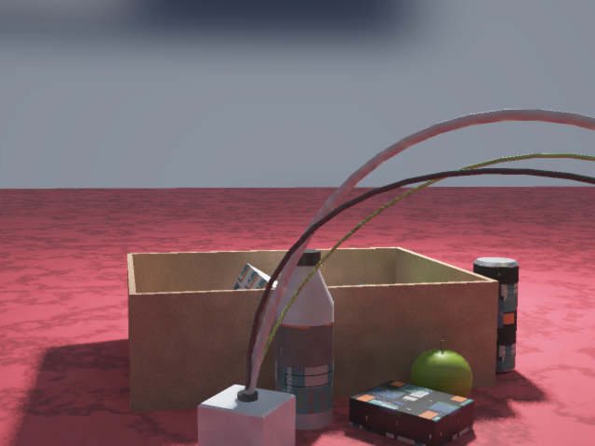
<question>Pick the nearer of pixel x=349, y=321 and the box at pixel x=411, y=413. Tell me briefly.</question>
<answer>The box at pixel x=411, y=413, I think.</answer>
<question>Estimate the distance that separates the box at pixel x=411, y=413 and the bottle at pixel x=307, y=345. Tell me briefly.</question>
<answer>It comes to 11.2 cm.</answer>
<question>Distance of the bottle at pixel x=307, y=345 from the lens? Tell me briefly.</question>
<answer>68.1 cm, roughly.</answer>
